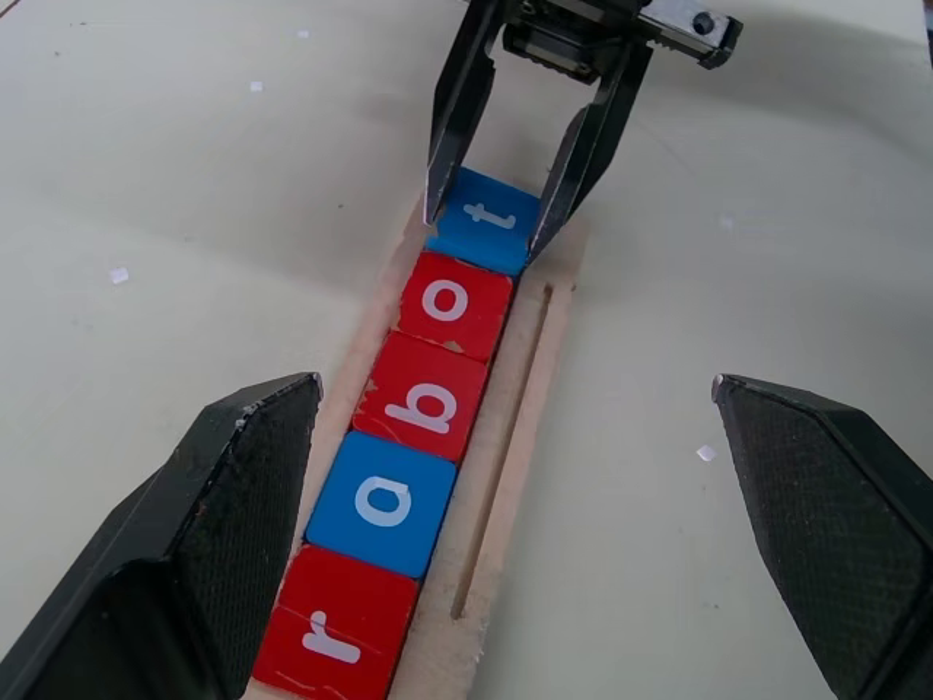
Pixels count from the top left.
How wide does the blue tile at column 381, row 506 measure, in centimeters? 3.0 cm
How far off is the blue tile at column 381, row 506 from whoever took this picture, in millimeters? 143 mm
